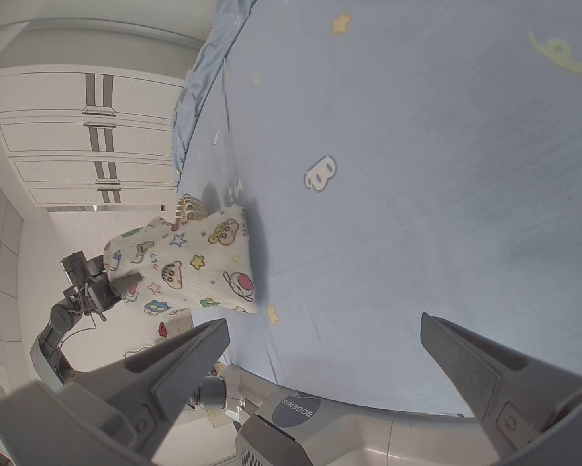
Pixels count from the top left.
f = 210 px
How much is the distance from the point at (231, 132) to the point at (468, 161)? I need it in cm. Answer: They're about 46.9 cm apart.
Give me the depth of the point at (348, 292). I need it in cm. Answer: Its depth is about 20.3 cm.
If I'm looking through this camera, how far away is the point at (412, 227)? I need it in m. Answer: About 0.146 m from the camera.
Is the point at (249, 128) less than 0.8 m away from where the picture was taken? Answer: yes
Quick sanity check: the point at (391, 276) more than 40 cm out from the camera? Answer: no
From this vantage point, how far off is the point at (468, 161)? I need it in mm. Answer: Estimated at 107 mm.
